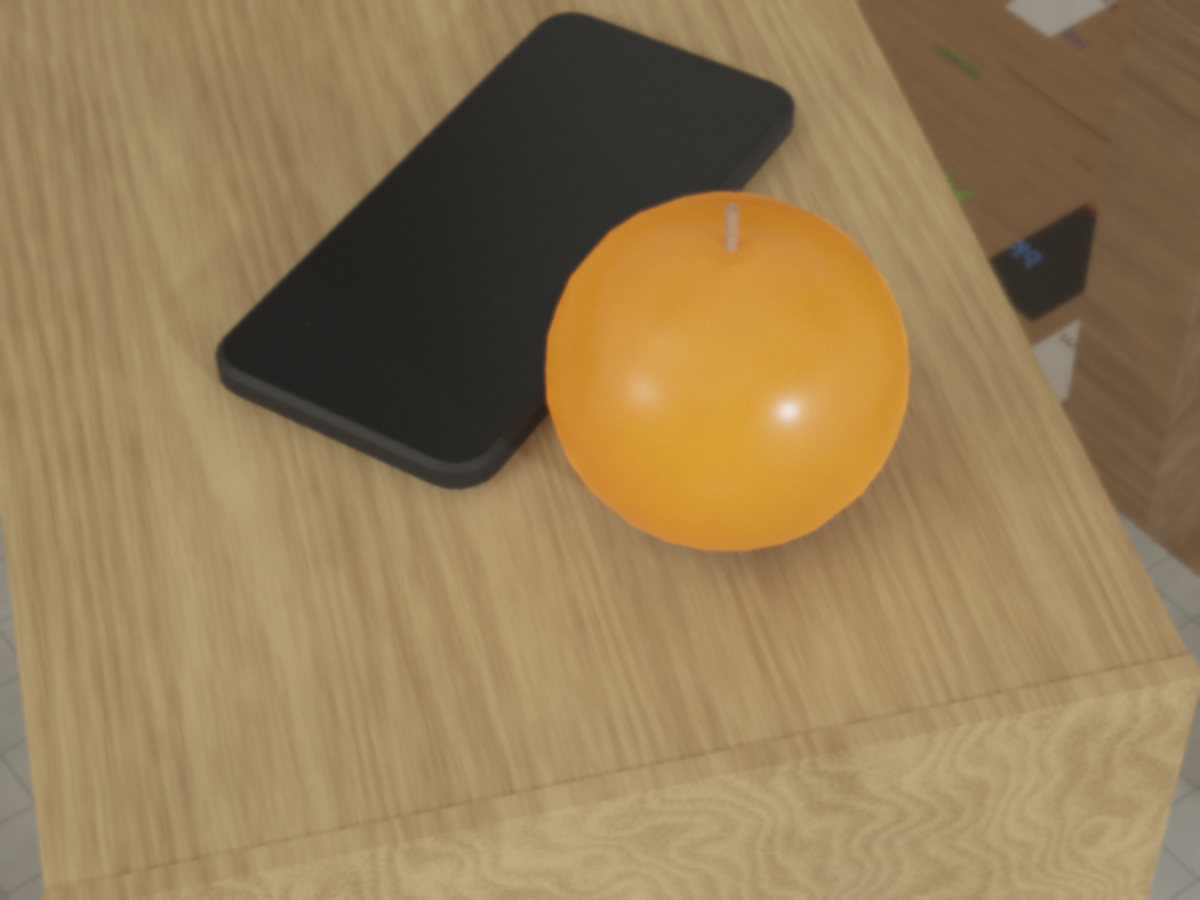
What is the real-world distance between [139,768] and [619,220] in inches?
6.93

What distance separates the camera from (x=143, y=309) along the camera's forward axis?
1.961 feet

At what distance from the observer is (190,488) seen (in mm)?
560

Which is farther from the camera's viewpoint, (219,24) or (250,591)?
(219,24)

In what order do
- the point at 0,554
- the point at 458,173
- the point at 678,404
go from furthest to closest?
the point at 0,554, the point at 458,173, the point at 678,404

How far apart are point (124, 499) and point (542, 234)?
11.5 cm

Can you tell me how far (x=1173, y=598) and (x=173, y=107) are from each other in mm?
460

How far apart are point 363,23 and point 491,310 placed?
121 millimetres

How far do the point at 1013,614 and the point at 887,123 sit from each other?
0.511 feet

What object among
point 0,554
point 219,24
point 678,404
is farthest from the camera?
point 0,554

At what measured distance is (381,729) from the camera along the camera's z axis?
515 mm

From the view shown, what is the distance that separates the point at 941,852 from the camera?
54.4 cm

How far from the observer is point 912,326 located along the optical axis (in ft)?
1.937

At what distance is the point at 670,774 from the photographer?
0.506 m

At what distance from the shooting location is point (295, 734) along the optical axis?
514mm

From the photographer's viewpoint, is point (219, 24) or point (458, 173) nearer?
point (458, 173)

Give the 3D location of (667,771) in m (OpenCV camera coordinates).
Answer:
(0.013, 0.062, 0.506)

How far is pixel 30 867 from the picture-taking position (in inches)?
34.65

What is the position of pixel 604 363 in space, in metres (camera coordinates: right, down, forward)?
(0.001, -0.017, 0.507)

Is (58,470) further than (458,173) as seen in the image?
No

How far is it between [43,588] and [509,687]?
0.330ft

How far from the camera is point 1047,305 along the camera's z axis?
235.7cm

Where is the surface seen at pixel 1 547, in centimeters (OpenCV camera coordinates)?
(-22.3, 3.6, 97.8)
